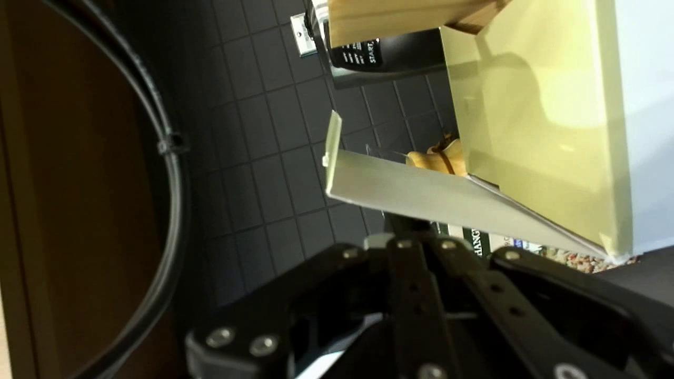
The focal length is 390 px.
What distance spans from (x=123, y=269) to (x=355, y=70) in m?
0.39

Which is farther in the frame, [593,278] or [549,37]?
[549,37]

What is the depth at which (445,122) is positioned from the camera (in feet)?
1.84

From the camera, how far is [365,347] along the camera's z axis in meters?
0.09

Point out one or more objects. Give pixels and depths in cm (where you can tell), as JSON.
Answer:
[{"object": "dark green label", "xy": [477, 243]}, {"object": "black control panel", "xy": [355, 55], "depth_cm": 31.6}]

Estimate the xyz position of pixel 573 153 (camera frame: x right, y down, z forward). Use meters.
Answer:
(0.094, -0.014, 0.154)

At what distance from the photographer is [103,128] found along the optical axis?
520mm

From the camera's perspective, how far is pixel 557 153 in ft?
0.54

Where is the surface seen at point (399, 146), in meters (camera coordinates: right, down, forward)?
(0.090, -0.063, 0.563)

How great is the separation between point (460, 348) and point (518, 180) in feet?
0.47

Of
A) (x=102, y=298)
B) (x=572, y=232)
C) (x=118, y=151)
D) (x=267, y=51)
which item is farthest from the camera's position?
(x=267, y=51)

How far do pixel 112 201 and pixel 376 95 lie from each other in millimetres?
390

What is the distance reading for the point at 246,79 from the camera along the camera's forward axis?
1.962 ft

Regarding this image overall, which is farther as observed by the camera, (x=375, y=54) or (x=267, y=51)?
(x=267, y=51)

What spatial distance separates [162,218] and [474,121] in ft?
1.69

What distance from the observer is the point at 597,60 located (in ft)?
0.42

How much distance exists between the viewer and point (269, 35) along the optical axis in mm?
599

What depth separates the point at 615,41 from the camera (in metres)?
0.13
